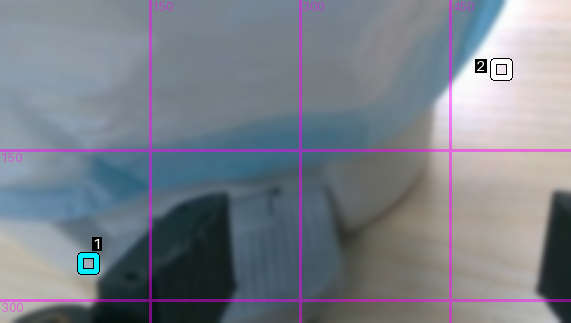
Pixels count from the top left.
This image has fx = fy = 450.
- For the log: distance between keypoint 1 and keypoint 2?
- ~18.3 cm.
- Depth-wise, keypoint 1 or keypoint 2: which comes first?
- Keypoint 1.
